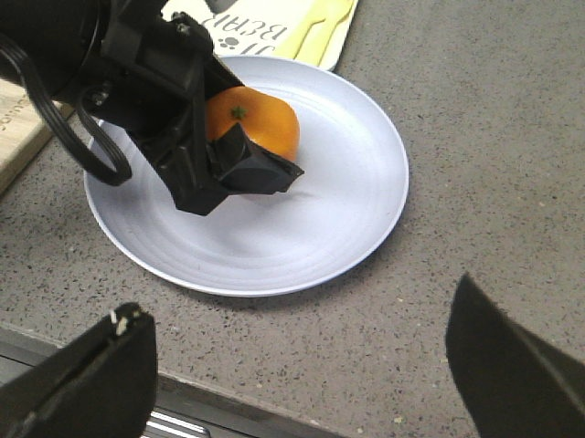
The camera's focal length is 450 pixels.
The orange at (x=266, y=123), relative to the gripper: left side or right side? left
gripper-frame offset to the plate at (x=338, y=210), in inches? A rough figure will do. right: 1 in, down: 2 in, forward: 8 in
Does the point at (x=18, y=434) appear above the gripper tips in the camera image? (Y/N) N
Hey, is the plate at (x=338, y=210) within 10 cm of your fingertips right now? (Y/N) N
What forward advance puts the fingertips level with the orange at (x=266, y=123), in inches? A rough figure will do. 8 in
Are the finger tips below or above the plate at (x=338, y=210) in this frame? below
